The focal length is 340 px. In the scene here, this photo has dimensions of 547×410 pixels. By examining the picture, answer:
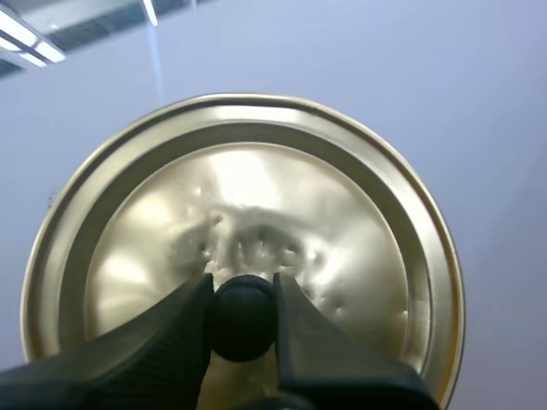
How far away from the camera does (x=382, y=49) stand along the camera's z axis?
0.496m

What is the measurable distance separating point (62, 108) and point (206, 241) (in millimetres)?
436

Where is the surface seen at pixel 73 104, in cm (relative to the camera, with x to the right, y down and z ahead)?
(-28.4, -13.4, 46.1)

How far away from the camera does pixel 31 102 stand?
456 mm

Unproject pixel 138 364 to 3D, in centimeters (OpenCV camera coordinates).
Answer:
(-2.8, 3.2, 6.5)

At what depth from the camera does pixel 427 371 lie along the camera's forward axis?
0.135 m

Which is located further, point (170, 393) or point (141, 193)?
point (141, 193)

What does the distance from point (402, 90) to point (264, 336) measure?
0.473 m

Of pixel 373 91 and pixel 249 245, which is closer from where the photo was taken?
pixel 249 245

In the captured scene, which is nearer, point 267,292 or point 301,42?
point 267,292

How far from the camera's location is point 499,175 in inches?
19.21

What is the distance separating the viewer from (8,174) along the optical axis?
0.450 m

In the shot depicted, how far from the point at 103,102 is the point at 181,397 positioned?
0.473 metres

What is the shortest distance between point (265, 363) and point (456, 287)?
0.280ft

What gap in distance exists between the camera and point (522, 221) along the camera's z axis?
1.585 ft

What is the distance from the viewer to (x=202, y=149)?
0.154 meters

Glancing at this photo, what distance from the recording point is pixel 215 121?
0.148 m

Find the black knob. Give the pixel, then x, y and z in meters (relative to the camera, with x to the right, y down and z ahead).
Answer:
(243, 312), at (-0.012, 0.039, 0.115)
